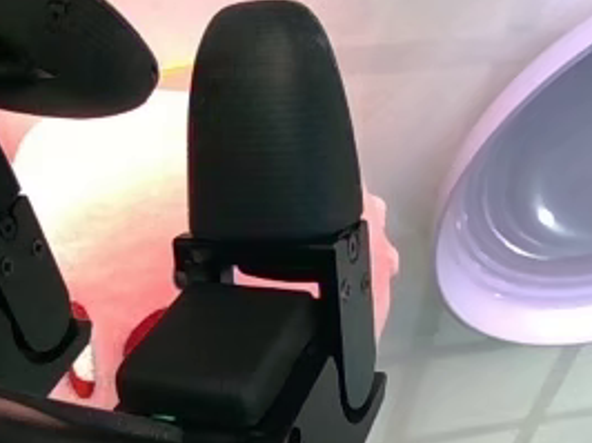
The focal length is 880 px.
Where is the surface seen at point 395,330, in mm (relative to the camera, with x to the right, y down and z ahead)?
(45, 51, 406)

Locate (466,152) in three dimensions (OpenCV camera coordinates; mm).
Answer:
(60, -24, 314)

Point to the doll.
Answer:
[99,176]

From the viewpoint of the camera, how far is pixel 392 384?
1.447ft

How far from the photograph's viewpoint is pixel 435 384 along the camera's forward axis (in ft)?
1.482

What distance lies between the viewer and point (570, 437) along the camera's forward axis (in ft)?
1.770

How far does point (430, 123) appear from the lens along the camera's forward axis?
1.054ft

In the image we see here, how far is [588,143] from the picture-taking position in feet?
1.120

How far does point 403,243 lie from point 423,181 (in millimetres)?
34

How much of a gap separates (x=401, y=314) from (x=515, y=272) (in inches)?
2.13

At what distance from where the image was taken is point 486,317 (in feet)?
1.205

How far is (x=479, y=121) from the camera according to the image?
0.315 meters

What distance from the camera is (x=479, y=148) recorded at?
303 millimetres

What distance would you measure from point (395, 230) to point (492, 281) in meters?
0.049
